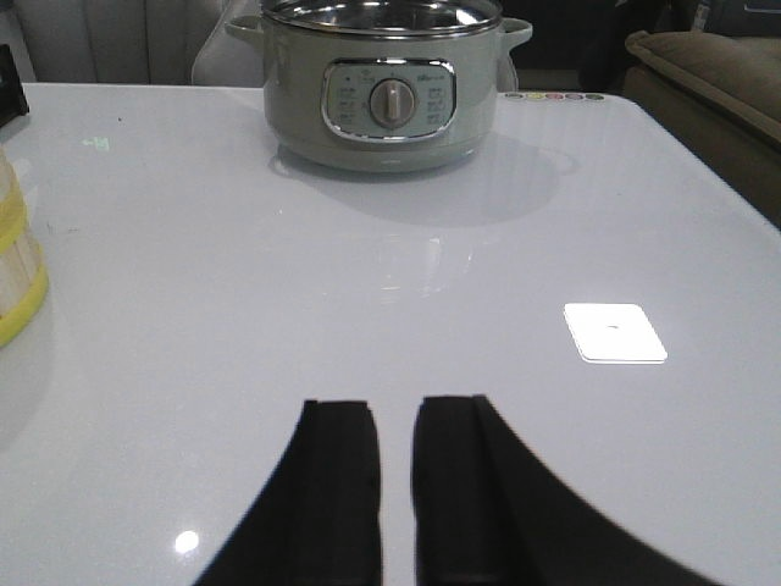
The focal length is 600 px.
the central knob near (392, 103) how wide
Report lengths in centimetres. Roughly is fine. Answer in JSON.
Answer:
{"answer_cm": 4}
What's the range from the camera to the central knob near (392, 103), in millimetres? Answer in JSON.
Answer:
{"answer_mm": 527}
